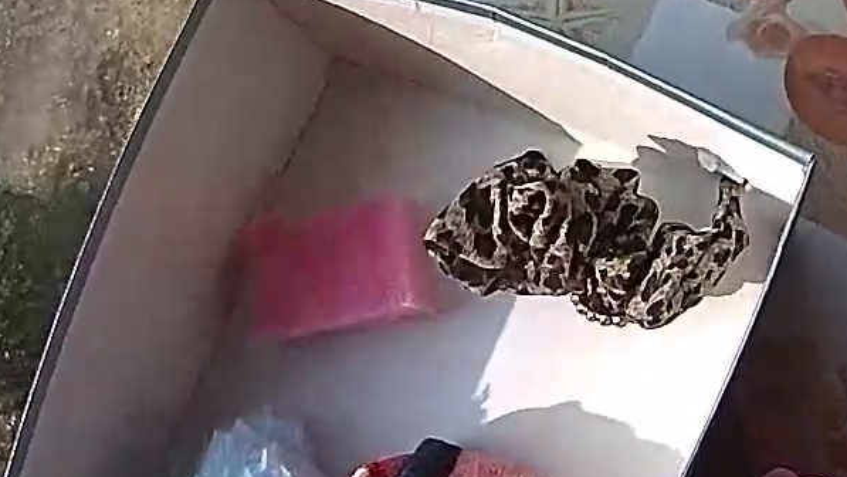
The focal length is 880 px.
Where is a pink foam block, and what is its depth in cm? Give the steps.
Location: (346, 267)
Endpoints: (329, 210), (348, 327)
Apparent size = sqrt((348 - 329)^2 + (327 - 210)^2) = 119 px
Real size ≈ 4.7 cm
Distance = focal length * real size / apparent size = 880 * 4.7 / 119 = 34.8 cm
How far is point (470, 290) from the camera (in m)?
0.336
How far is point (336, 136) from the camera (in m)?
0.359
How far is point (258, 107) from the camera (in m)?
0.328
